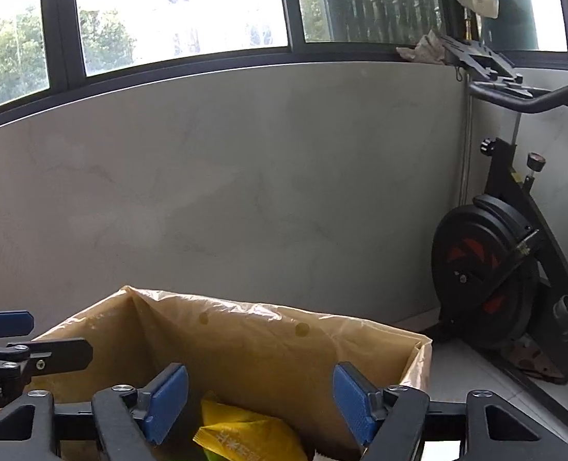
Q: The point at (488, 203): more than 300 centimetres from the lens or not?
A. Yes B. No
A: B
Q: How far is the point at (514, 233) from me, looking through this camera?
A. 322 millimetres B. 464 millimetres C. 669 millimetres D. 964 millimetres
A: D
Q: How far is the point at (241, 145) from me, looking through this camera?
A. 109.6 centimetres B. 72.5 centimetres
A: A
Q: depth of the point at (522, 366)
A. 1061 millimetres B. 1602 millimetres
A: A
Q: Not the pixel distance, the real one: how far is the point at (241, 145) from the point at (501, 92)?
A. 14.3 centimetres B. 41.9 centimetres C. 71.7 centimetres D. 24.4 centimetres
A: C
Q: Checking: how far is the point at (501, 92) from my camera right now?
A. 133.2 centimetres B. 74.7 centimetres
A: B
